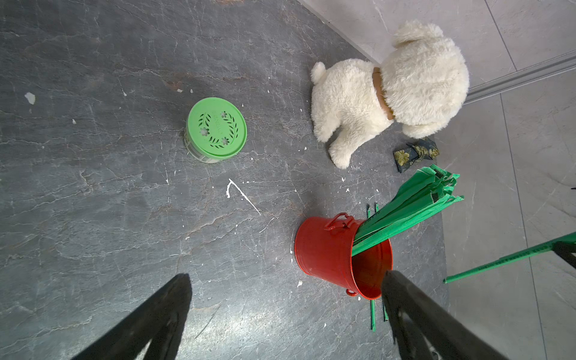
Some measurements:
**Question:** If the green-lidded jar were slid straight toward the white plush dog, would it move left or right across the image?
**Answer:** Right.

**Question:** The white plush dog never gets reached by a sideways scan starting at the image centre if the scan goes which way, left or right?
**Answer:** Left.

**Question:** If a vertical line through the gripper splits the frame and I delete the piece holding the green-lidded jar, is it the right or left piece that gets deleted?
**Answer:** Left.

